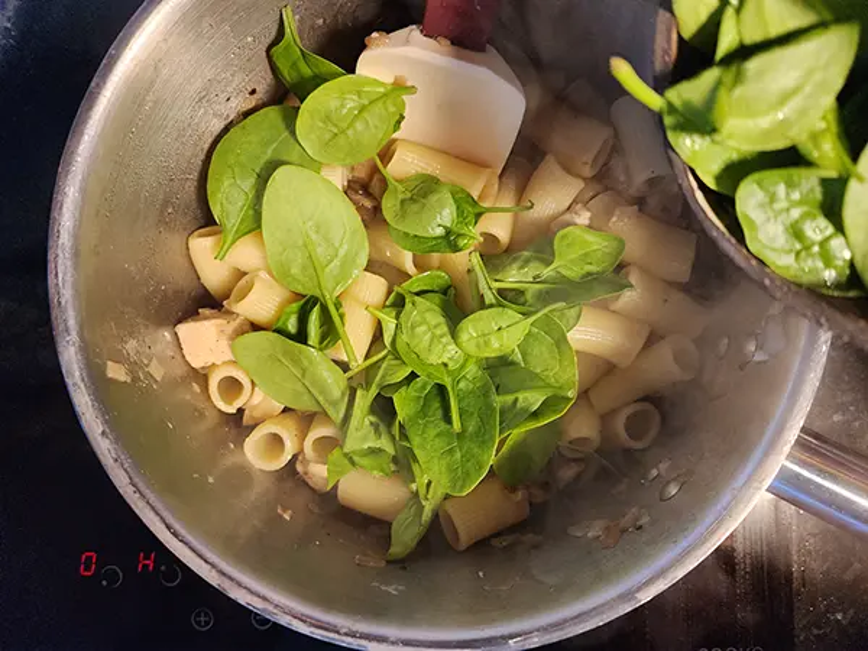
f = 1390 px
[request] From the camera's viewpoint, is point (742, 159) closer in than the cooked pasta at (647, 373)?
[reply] yes
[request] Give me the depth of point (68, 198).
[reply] 38.4 cm
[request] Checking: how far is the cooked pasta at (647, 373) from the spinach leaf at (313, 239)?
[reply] 11.1 cm
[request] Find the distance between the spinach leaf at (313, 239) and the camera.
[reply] 40.8 cm
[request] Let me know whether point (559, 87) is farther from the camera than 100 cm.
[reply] no
